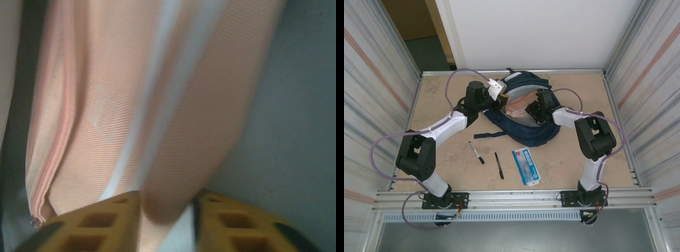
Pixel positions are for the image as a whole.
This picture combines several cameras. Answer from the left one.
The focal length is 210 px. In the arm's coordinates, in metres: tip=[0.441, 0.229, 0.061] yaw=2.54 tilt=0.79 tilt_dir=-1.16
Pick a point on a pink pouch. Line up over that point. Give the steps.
Pink pouch: pixel (105, 104)
Spot straight below the gripper: (168, 199)
Error right in the image ≈ -0.032 m
Error up in the image ≈ 0.043 m
Image right, in the arm's axes = (cos(yaw), sin(yaw)) = (cos(2.54), sin(2.54)) = (-0.824, 0.566)
Image up, in the arm's axes = (-sin(yaw), cos(yaw)) = (-0.566, -0.824)
Move = error right * image right + error up * image up = -0.032 * (-0.824, 0.566) + 0.043 * (-0.566, -0.824) = (0.002, -0.054) m
Goal = tip + move = (0.441, 0.229) + (0.002, -0.054) = (0.443, 0.175) m
Length of the move = sqrt(0.002^2 + (-0.054)^2) = 0.054 m
Already lined up (within 0.02 m)? 0.054 >= 0.02, so no
